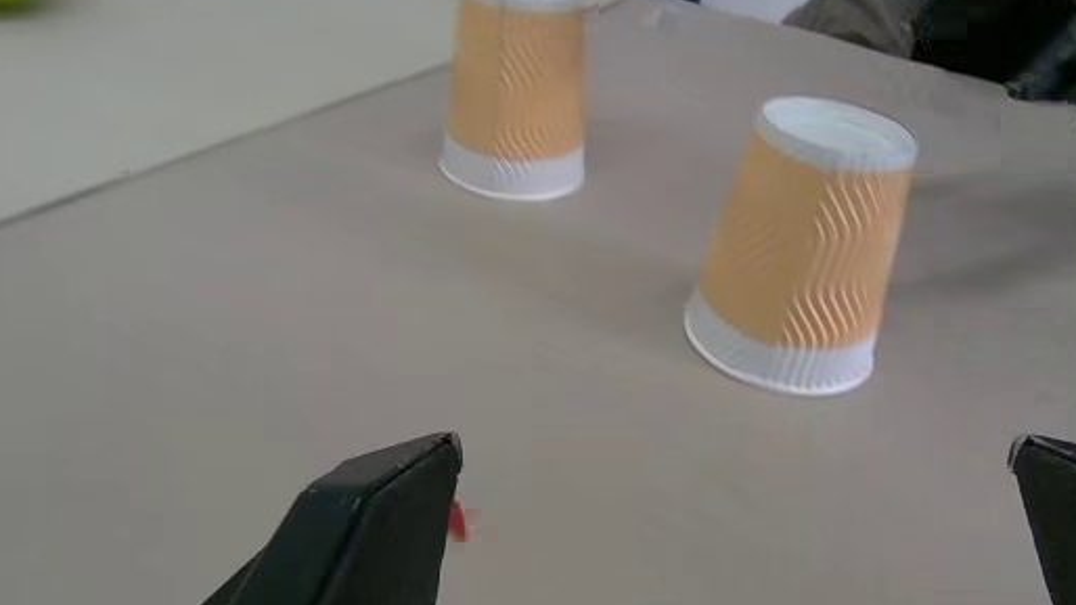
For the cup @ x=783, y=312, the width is 6.0 cm.
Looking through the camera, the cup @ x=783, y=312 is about 28.5 cm away.
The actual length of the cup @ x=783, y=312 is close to 10.0 cm.
